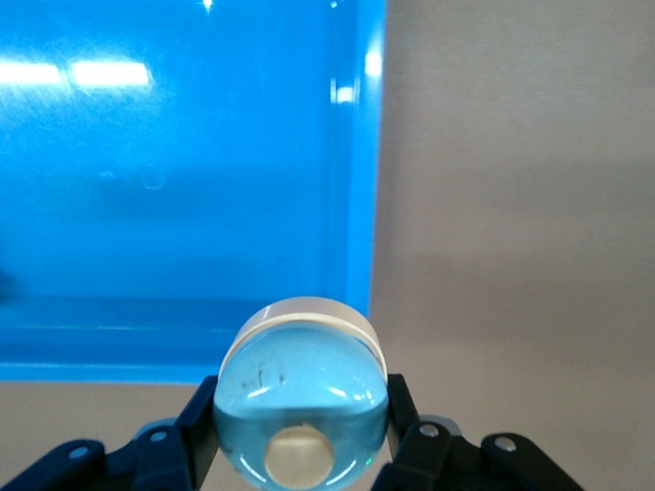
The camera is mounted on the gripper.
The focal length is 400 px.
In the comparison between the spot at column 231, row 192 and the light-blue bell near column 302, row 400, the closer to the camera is the light-blue bell near column 302, row 400.
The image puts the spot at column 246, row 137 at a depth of 24cm.
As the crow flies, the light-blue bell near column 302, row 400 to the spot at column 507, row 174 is 21cm.
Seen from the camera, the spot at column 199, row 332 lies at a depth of 27cm.
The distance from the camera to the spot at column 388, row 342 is 29cm.
